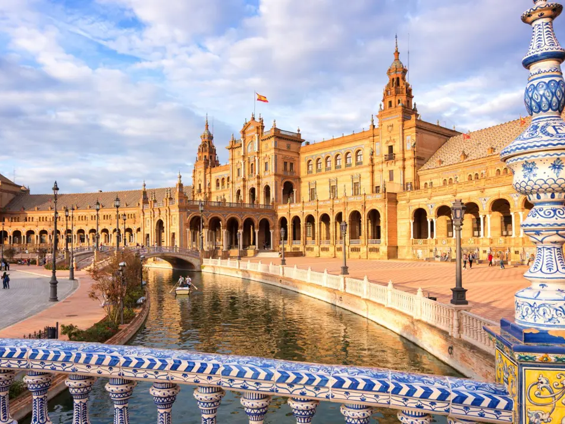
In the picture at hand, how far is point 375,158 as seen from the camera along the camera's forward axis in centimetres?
5776

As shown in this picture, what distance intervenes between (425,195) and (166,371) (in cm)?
4555

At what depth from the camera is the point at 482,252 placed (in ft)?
125

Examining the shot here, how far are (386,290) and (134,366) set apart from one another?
54.5ft

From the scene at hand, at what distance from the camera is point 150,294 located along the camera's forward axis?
30.1m

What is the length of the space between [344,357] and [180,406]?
621cm

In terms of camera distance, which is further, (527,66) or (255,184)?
(255,184)

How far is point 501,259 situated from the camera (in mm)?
34101

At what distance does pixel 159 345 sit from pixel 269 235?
5199 centimetres

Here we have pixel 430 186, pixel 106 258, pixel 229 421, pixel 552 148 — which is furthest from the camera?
pixel 430 186

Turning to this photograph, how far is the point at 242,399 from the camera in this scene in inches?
115

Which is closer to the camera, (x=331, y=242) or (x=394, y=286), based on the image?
(x=394, y=286)

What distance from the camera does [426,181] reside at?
2063 inches

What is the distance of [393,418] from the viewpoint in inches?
379

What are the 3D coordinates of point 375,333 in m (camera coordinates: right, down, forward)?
(3.67, 4.80, 17.53)

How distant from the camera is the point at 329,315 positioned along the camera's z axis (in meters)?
21.2

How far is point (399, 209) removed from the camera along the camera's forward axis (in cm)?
4956

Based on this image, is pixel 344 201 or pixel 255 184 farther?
pixel 255 184

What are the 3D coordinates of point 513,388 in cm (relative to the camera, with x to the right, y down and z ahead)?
(130, 99, 250)

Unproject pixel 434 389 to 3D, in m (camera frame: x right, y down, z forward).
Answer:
(0.92, 1.08, 2.69)

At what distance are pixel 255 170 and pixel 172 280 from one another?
30.8m

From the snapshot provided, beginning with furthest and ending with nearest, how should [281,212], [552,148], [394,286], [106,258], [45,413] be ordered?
[281,212] → [106,258] → [394,286] → [45,413] → [552,148]

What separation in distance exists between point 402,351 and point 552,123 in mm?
13505
